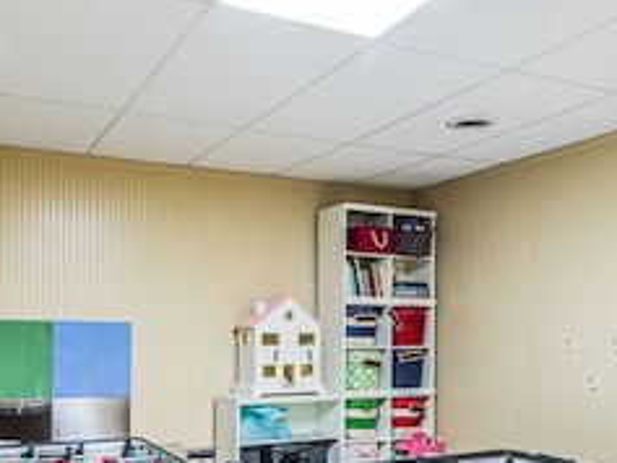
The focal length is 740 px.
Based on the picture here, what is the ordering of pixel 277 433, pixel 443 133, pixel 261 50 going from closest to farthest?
pixel 261 50 → pixel 443 133 → pixel 277 433

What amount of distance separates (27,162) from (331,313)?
2041mm

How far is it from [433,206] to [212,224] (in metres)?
1.55

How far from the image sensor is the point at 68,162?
13.8 feet

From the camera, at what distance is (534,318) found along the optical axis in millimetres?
4134

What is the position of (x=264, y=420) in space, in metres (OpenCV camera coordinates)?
(-0.27, 1.15, 4.40)

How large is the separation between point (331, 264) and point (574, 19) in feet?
8.62

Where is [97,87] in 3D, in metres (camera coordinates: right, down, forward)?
(-0.86, -0.58, 3.02)

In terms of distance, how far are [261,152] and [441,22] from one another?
187cm

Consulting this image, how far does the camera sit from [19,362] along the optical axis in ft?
12.9

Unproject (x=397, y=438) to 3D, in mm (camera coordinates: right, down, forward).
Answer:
(576, 1374, 4798)

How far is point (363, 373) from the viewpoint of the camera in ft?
15.5

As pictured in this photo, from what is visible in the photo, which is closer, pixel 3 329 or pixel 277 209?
pixel 3 329

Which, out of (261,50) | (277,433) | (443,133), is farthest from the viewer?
(277,433)

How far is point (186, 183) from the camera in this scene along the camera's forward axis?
4.53m

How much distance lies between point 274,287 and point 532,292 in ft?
5.21

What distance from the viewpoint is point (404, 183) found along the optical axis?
16.5 ft

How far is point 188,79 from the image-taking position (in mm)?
2922

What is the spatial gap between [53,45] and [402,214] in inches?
109

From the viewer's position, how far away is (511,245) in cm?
435

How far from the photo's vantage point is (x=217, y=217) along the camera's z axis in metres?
4.60

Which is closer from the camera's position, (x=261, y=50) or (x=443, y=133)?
(x=261, y=50)

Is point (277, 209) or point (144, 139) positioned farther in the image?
point (277, 209)
